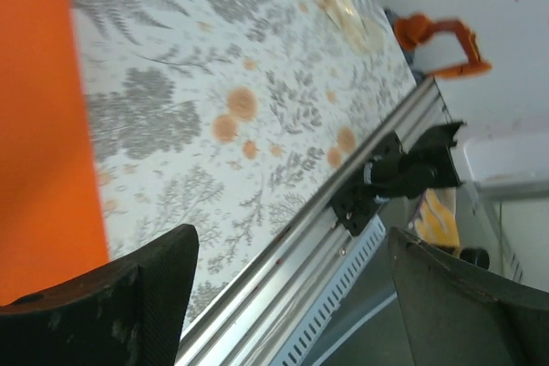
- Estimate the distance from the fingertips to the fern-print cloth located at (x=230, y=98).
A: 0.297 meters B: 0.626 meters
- A
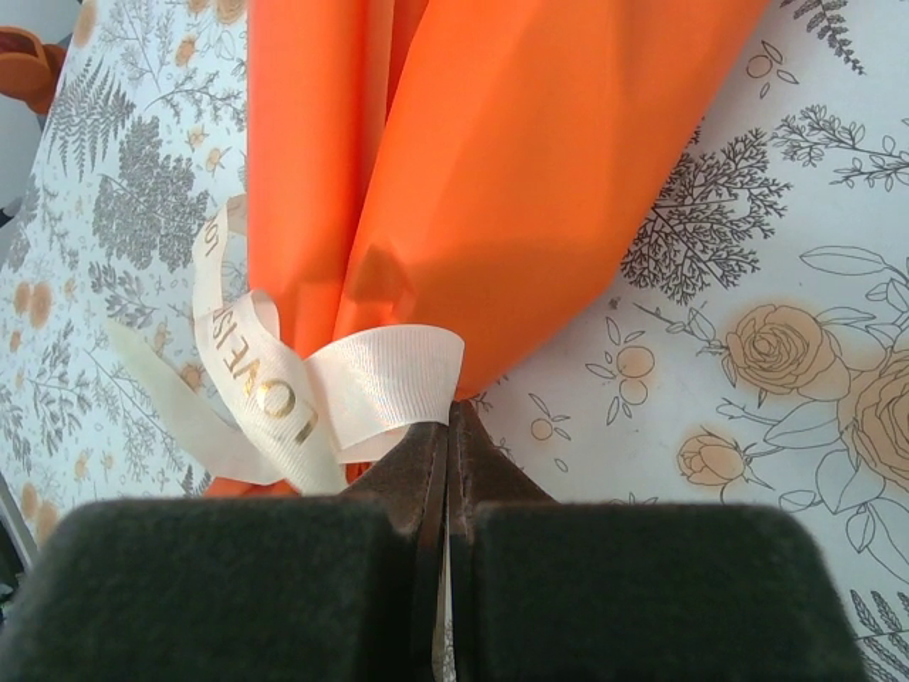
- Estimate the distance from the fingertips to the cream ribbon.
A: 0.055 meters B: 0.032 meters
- B
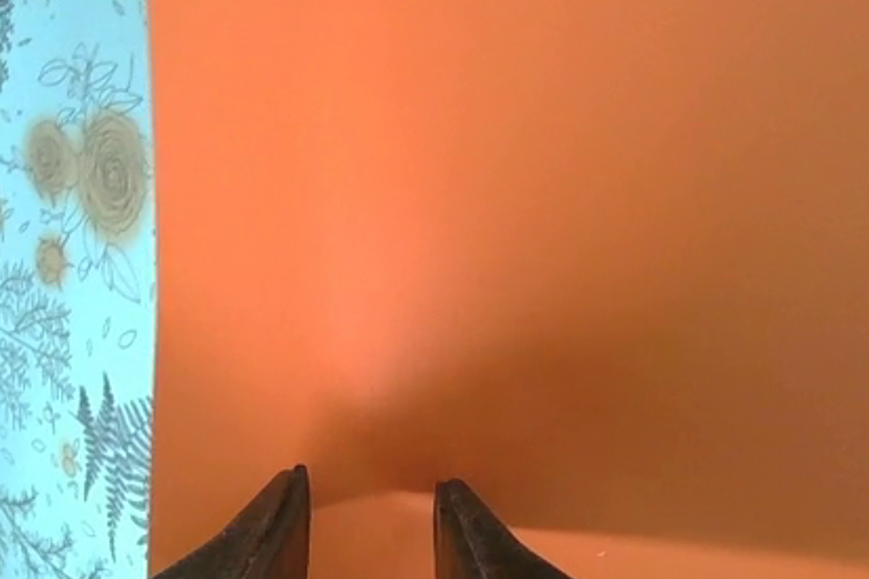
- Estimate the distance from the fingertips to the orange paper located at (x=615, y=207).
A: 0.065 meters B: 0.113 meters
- A
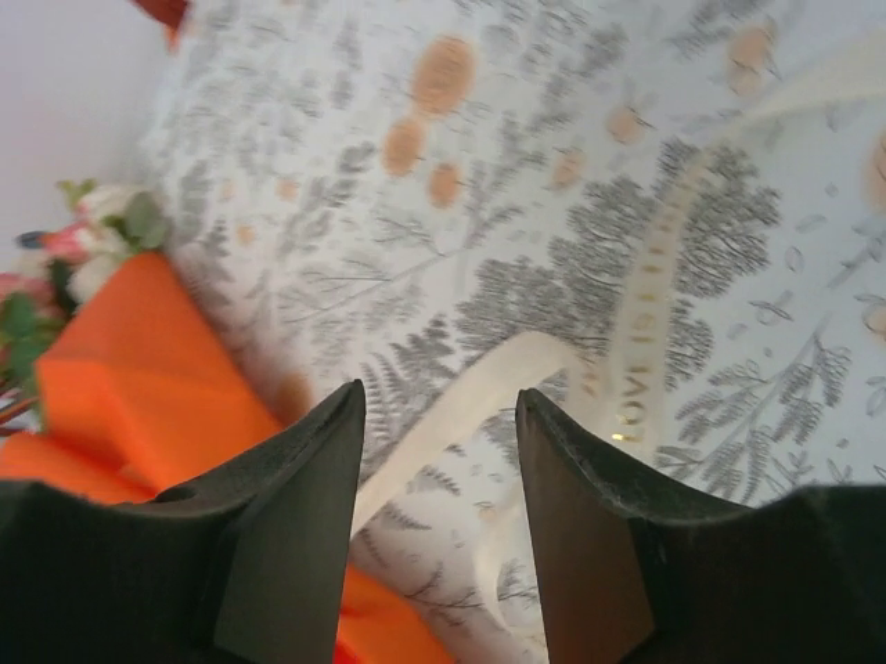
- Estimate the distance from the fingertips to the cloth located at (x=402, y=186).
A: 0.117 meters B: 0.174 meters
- B
